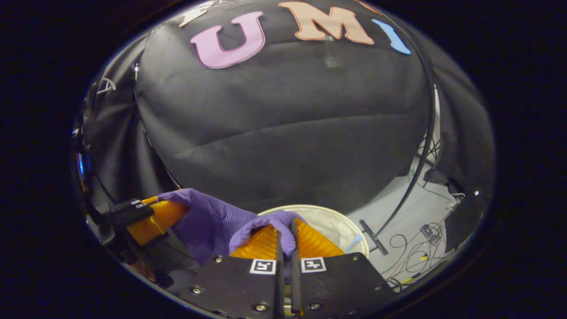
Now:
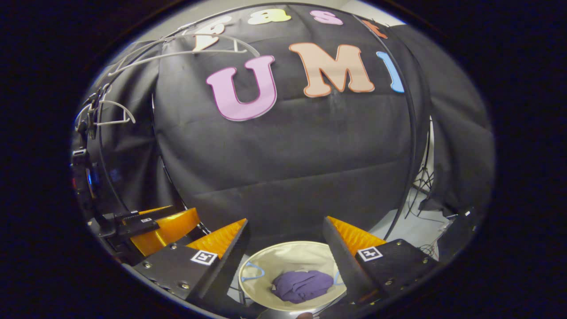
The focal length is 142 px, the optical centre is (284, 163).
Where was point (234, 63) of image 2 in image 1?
[220, 23]
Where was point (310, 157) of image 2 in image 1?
[306, 100]
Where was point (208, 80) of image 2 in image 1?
[192, 40]
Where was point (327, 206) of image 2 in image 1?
[327, 162]
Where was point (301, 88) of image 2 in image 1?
[292, 33]
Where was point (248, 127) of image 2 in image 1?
[233, 73]
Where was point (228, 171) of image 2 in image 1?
[211, 122]
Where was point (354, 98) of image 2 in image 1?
[352, 47]
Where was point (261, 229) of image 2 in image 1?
[254, 191]
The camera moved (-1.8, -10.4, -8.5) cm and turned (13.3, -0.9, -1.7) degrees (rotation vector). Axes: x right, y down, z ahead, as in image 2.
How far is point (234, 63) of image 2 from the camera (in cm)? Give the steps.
Same point in image 1: (220, 23)
Lens distortion: too large to triangulate
Estimated depth ≈ 42.5 cm
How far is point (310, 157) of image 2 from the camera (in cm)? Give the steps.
Same point in image 1: (306, 100)
Lens distortion: too large to triangulate
Estimated depth ≈ 55.1 cm
